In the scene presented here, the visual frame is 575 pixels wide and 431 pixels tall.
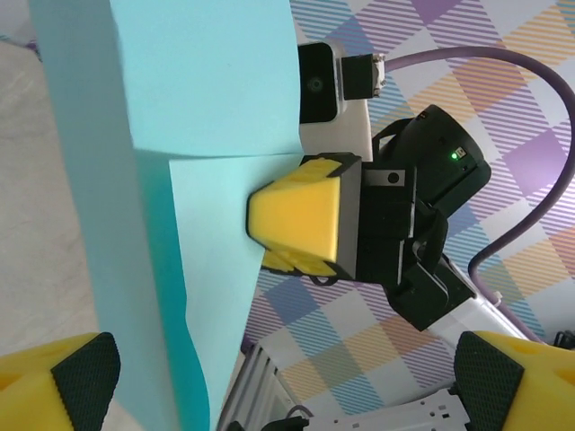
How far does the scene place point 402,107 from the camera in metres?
0.628

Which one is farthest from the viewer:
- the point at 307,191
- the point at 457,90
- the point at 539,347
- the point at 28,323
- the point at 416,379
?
the point at 416,379

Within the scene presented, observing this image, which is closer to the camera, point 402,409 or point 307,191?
point 307,191

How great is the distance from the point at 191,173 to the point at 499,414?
9.6 cm

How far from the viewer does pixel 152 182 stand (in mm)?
102

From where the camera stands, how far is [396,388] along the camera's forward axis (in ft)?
2.445

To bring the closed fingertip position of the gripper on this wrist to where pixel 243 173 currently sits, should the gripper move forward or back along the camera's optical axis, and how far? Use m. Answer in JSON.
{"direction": "forward", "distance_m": 0.035}

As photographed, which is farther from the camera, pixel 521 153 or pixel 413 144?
pixel 521 153

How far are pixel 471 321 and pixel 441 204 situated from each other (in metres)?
0.112

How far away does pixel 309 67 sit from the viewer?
0.187m

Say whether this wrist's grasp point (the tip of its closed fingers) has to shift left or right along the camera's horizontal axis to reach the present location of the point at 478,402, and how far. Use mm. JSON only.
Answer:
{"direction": "right", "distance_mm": 46}

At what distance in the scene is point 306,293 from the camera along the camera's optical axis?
0.742 meters

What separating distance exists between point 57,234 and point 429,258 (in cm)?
46.4

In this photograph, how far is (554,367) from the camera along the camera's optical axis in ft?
0.224

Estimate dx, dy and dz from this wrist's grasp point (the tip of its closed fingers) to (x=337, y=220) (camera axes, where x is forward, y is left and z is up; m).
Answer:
(0.045, -0.021, 0.034)

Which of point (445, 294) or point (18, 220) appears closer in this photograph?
point (445, 294)

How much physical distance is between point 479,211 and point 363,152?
0.539 metres

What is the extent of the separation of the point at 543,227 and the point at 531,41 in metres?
0.318

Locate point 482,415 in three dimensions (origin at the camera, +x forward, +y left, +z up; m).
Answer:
(0.082, -0.047, -0.046)

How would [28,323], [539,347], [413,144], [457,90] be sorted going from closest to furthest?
[539,347], [413,144], [28,323], [457,90]

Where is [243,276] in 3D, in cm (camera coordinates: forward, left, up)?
(13.1, 1.5, -2.2)

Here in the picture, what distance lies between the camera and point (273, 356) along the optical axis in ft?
2.578

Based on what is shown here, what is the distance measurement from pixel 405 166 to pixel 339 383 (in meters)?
0.704

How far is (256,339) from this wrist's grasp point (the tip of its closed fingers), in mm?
734

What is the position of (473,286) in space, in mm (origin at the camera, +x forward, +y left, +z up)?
(302, -165, -60)

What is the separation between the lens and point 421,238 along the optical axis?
26.8cm

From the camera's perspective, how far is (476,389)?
83 millimetres
